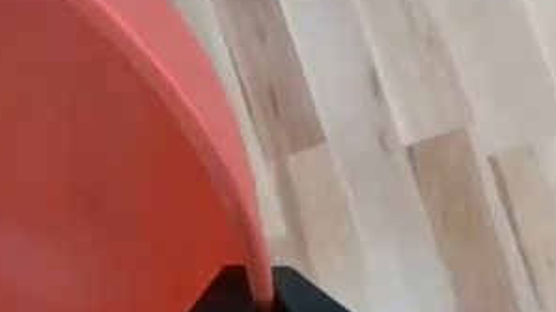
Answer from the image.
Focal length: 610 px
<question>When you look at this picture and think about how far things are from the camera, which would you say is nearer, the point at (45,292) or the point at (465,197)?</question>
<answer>the point at (45,292)</answer>
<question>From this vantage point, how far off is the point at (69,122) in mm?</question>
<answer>about 119 millimetres</answer>
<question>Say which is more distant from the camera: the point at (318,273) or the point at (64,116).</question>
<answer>the point at (318,273)</answer>
